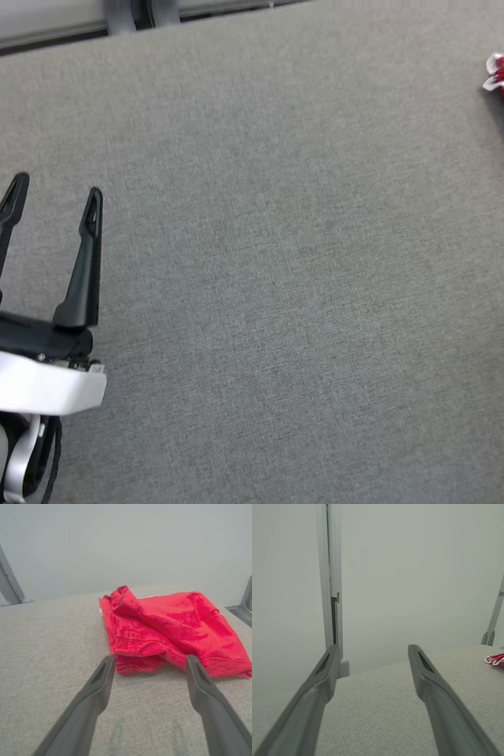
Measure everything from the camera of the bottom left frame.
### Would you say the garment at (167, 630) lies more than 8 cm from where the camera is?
Yep.

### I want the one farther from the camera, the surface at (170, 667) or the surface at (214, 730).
surface at (170, 667)

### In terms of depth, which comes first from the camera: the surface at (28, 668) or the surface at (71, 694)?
surface at (71, 694)

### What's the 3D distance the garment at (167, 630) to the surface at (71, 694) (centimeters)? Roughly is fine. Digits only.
11

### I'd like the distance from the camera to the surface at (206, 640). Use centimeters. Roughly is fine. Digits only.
17

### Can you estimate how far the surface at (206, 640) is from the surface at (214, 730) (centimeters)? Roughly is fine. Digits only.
12

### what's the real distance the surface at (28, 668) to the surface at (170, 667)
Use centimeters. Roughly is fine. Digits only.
15

